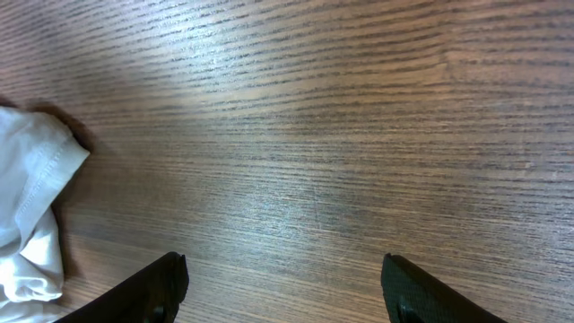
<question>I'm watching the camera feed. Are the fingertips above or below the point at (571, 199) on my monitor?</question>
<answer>In the picture, the fingertips are below the point at (571, 199).</answer>
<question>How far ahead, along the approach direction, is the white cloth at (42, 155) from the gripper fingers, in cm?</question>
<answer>8.4 centimetres.</answer>
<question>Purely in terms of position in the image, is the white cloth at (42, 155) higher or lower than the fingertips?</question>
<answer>The white cloth at (42, 155) is higher in the image.</answer>
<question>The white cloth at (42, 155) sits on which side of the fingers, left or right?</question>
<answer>Left, that's it.</answer>
